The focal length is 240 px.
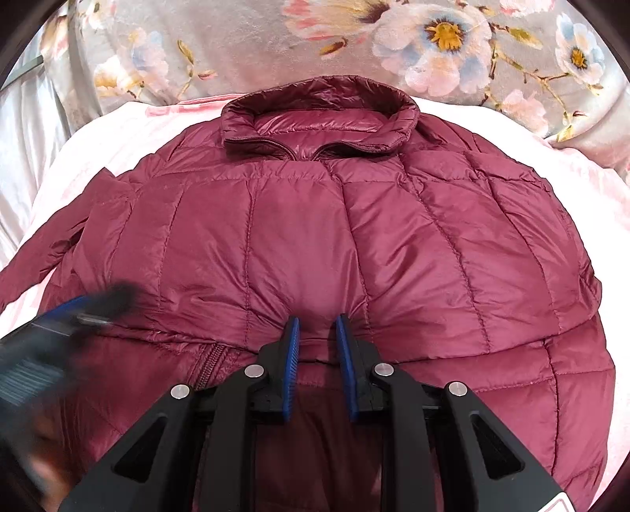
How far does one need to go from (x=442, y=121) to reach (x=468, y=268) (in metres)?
0.208

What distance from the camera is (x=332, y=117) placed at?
0.254m

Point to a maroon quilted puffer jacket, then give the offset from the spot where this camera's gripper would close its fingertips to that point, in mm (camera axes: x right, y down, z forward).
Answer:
[315, 236], offset (-2, -53, 13)

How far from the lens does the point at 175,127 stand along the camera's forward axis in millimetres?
356

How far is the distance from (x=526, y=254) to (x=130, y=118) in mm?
713

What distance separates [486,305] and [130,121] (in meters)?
0.673

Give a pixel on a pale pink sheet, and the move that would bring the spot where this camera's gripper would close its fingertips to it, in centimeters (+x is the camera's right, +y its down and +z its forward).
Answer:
[492,126], offset (30.5, -27.5, 15.9)

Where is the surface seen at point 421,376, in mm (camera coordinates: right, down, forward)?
(47, 49, 93)

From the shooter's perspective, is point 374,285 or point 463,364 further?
point 374,285

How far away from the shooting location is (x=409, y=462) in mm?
40

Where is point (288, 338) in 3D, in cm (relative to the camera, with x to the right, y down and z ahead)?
(-1.1, 3.1, 9.8)

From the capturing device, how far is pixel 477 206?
0.486 ft

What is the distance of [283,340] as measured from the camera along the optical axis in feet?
0.320

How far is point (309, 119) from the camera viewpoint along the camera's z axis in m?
0.258

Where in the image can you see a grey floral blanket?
(433, 47)

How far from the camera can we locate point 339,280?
0.127 m

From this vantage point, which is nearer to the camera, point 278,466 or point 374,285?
point 278,466

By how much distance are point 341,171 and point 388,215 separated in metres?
0.057

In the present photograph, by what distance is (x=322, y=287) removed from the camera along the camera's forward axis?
0.126 metres

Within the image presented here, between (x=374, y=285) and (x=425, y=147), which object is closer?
(x=374, y=285)
